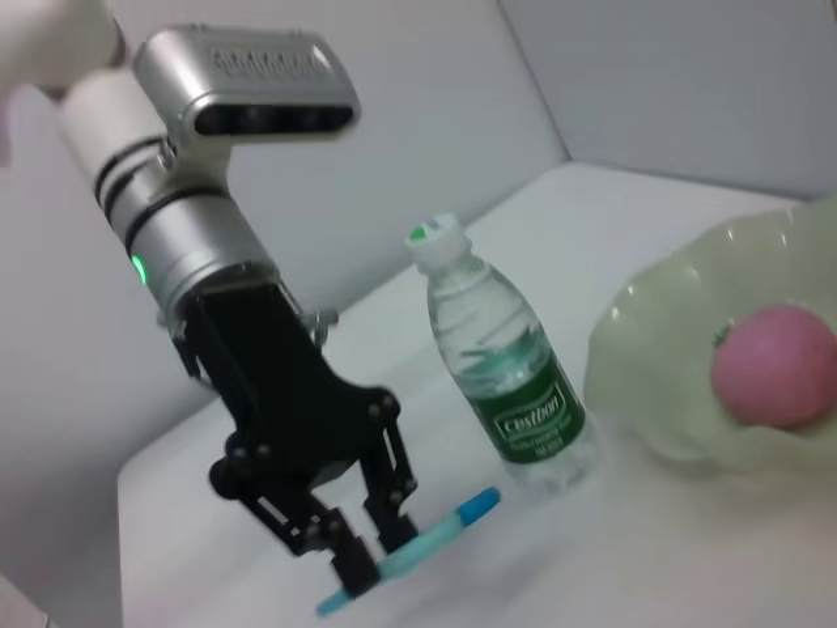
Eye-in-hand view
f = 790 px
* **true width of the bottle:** 59 millimeters
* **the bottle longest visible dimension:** 181 millimeters
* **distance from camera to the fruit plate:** 488 millimeters
